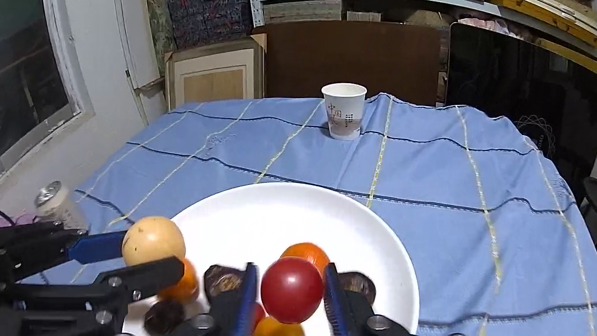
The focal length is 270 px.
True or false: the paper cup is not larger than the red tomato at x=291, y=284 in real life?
False
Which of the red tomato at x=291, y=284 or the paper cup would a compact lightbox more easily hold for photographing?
The red tomato
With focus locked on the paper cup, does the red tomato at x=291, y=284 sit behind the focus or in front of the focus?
In front of the focus
